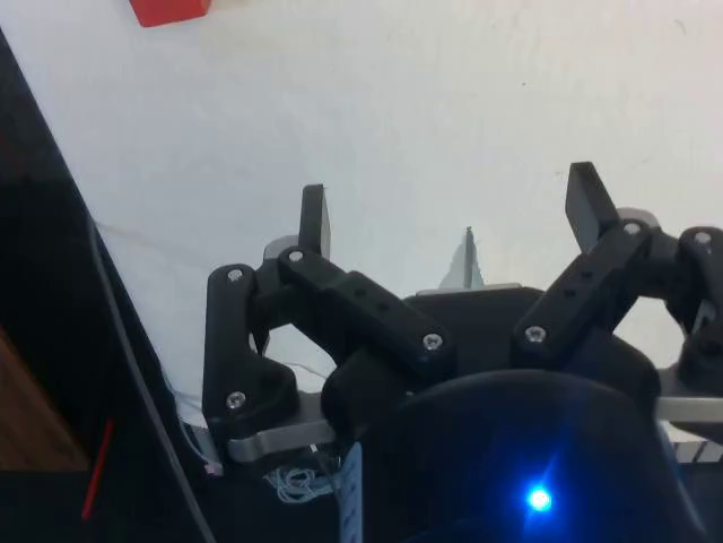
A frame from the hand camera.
At what distance from the camera does pixel (702,59) appear? Report lengths in mm.
564 mm
Can you see whether pixel (380,177) or pixel (149,497) is farther from the camera?
pixel (149,497)
quick q: pixel (45,209) under 860 mm from the cam? (Y/N)
N
Give me the depth of pixel (270,221). Report lengths in mm.
701 mm
